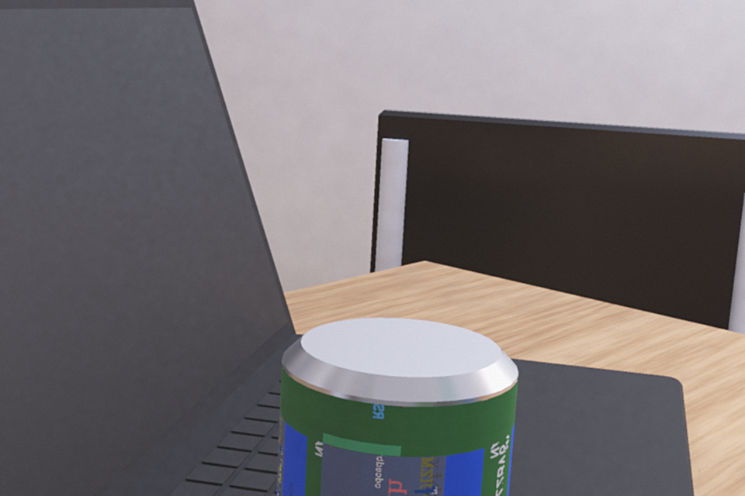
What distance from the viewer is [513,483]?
0.50 m

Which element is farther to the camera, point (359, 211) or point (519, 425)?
point (359, 211)

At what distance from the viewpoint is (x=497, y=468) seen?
10.21 inches

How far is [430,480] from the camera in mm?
249

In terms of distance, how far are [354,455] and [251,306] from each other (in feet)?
1.33

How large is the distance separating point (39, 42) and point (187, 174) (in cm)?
13.0

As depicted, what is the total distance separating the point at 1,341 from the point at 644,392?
13.75 inches

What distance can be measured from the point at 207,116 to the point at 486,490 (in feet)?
1.41

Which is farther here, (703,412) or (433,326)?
(703,412)

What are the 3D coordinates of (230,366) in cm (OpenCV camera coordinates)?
(-7.1, 5.9, 60.1)

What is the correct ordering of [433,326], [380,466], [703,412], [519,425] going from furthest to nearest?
[703,412] > [519,425] > [433,326] > [380,466]

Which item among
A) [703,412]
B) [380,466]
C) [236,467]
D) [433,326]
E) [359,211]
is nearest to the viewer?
[380,466]

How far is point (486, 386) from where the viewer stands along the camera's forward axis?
0.25 metres

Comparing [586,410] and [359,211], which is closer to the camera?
[586,410]

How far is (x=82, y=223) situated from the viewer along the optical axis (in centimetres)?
49.2

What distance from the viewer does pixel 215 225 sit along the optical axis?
0.63 meters

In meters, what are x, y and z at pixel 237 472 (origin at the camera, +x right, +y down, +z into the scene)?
(-0.056, 0.094, 0.500)

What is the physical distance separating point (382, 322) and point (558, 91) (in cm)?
204.8

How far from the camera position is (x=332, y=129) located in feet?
7.73

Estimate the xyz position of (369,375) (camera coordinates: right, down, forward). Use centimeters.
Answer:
(-0.1, 2.6, 24.8)

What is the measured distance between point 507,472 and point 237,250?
397 mm

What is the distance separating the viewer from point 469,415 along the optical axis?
0.817ft

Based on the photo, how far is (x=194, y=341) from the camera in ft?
1.86
